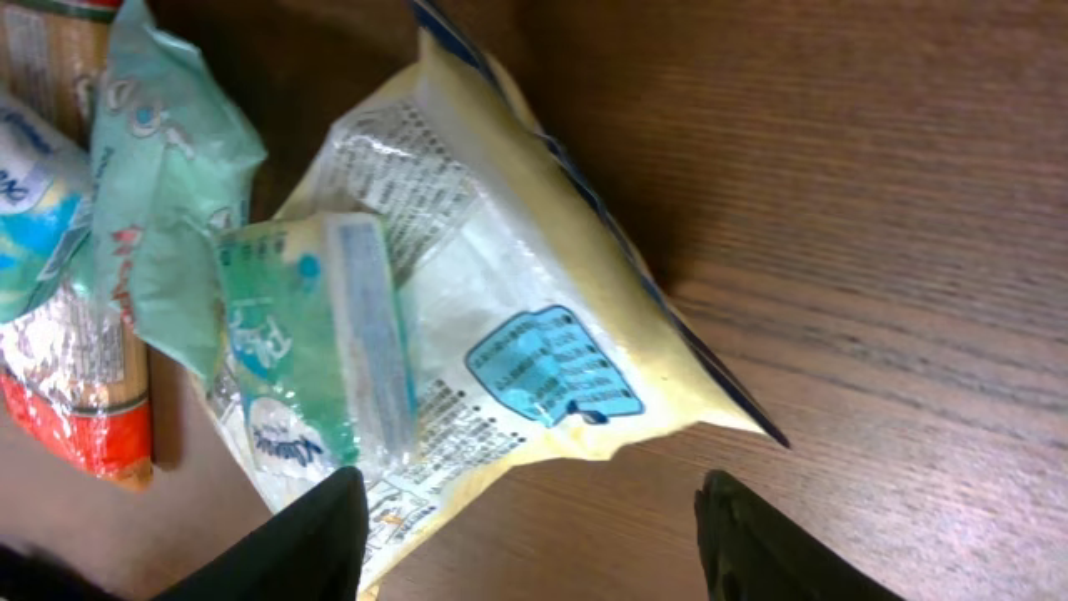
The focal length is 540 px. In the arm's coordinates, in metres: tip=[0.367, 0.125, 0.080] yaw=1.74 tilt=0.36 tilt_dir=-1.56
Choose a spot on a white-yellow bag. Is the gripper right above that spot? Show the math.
White-yellow bag: pixel (564, 369)
Where the gripper would land: (591, 379)
Offset right in the image ≈ -0.008 m
Offset up in the image ≈ -0.001 m
Image right, in the arm's axes = (cos(yaw), sin(yaw)) = (cos(1.74), sin(1.74)) = (-0.168, 0.986)
Image up, in the arm's axes = (-sin(yaw), cos(yaw)) = (-0.986, -0.168)
Move = offset right * image right + offset up * image up = -0.008 * (-0.168, 0.986) + (-0.001) * (-0.986, -0.168) = (0.002, -0.008) m
Goal = tip + move = (0.367, 0.125) + (0.002, -0.008) = (0.369, 0.117) m
Distance to move = sqrt(0.002^2 + (-0.008)^2) = 0.008 m
Lined up (within 0.02 m)? 0.008 < 0.02, so yes
